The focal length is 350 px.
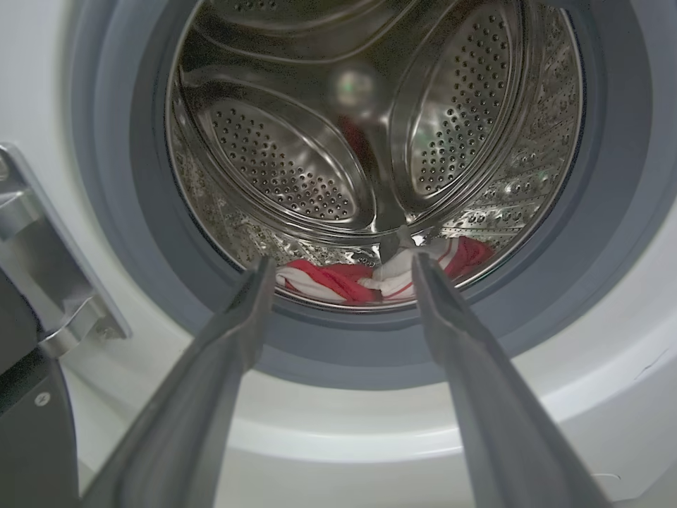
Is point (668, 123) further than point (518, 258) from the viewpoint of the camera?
No

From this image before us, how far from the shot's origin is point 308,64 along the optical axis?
0.49 metres

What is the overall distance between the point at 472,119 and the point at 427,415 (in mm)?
456

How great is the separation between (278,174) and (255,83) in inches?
5.88

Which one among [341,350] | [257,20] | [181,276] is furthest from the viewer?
[257,20]

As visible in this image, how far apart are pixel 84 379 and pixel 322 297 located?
0.691 feet

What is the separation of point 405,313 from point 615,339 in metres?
0.17

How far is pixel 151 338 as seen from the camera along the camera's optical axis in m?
0.26

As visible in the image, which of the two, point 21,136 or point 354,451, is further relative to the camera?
point 354,451

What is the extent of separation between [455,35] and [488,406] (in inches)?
22.03

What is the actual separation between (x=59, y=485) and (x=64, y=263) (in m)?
0.14

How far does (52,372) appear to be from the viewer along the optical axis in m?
0.21

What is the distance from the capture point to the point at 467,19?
1.550 ft

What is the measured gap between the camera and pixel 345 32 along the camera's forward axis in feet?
1.54

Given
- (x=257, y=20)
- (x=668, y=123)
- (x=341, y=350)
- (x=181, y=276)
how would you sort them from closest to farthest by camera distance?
(x=668, y=123)
(x=181, y=276)
(x=341, y=350)
(x=257, y=20)

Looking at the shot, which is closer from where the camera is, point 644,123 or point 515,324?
point 644,123

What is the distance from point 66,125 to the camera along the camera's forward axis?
174mm

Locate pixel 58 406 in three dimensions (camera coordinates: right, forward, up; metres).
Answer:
(-0.166, 0.210, -0.091)

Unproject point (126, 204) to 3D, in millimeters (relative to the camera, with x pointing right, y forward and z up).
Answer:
(-119, 198, 28)

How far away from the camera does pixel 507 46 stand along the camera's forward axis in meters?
0.50

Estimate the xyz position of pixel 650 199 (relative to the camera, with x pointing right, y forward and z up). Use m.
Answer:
(0.182, 0.192, 0.032)

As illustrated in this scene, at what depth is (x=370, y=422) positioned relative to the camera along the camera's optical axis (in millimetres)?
326

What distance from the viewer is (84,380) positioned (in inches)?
10.11
